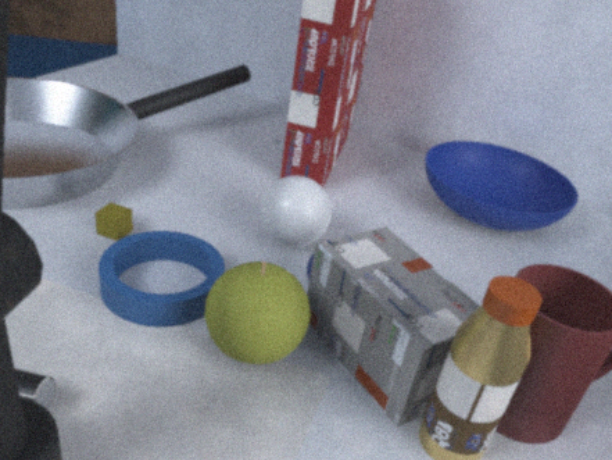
Input: Depth reading at the block @ (114, 221) in inches?
Output: 21 inches.
Input: For my depth test, please say which of the bottle @ (480, 374) and point (398, 402) is the farther object.
Output: Point (398, 402).
Input: which one is more distant point (35, 410) or point (417, 399)
Output: Point (417, 399).
Input: how far is it the block @ (114, 221) to point (330, 185)
Report lengths in inches.
Output: 10 inches.
